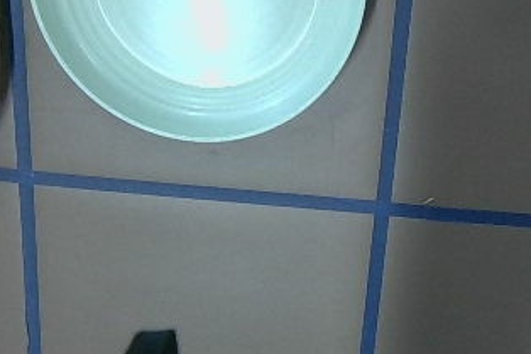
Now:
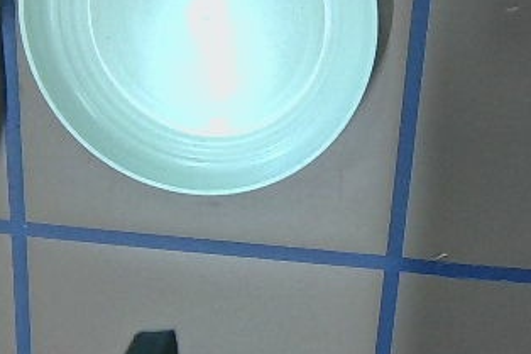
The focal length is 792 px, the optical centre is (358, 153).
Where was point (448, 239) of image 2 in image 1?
[435, 185]
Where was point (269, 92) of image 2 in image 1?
[264, 44]
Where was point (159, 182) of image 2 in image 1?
[161, 130]
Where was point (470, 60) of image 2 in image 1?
[455, 13]
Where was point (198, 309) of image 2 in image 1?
[198, 253]
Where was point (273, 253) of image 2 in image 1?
[269, 199]
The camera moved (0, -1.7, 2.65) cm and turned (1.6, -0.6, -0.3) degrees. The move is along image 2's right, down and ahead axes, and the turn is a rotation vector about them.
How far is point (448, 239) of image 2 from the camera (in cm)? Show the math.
Same point in image 1: (435, 185)
Lens distortion: small
Without the rotation = (435, 185) rotated by (-1.6, 0.6, 0.3) degrees = (443, 208)
Disparity in y = 208 - 239 = -31 px
Pixels from centre = 208 - 153 = 55 px
Depth = (focal length × move down - pixels from centre × move ahead) / disparity = (792 × (-1.7) - 55 × 2.65) / (-31) = (-1346.4 - 145.75) / (-31) = -1492.15 / (-31) = 48.1 cm
